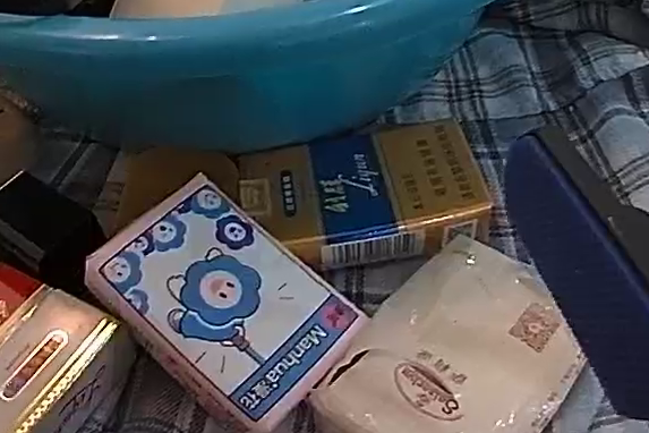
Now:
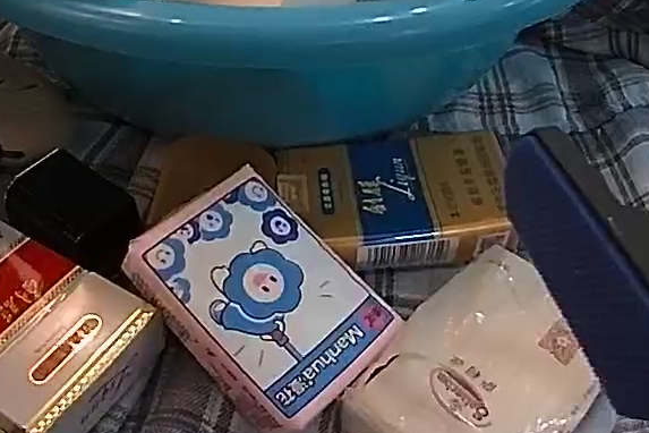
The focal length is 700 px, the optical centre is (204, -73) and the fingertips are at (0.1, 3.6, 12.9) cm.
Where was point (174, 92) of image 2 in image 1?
[131, 107]
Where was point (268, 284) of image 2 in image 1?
[225, 290]
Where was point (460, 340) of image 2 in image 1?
[426, 333]
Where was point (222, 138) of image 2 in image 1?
[184, 148]
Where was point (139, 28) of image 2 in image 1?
[85, 49]
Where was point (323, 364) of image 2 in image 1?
[286, 366]
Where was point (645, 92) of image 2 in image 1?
[616, 64]
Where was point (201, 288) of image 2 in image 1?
[158, 299]
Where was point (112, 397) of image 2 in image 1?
[85, 409]
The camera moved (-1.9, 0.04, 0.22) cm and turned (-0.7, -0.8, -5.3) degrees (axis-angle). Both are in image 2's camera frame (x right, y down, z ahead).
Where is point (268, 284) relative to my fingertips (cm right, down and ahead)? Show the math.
Match in image 1: (225, 290)
Lens distortion: too large to triangulate
Depth ≈ 17.9 cm
Right of the camera ≈ 1.8 cm
Down from the camera ≈ 10.1 cm
From the fingertips = (right, down, depth) − fingertips = (1.8, 10.1, 17.9) − (0.1, 3.6, 12.9) = (1.7, 6.5, 5.0) cm
Would closing now pinch that exact spot? no
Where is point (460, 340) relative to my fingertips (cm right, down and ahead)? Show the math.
Match in image 1: (426, 333)
Lens distortion: too large to triangulate
Depth ≈ 16.7 cm
Right of the camera ≈ 7.4 cm
Down from the camera ≈ 12.0 cm
From the fingertips = (right, down, depth) − fingertips = (7.4, 12.0, 16.7) − (0.1, 3.6, 12.9) = (7.3, 8.4, 3.8) cm
Would closing now pinch that exact spot? no
